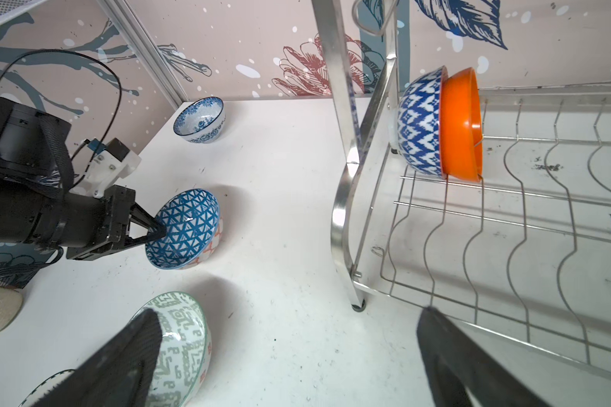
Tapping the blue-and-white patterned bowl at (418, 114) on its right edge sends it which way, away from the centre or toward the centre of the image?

toward the centre

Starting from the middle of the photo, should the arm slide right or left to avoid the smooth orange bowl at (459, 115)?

left

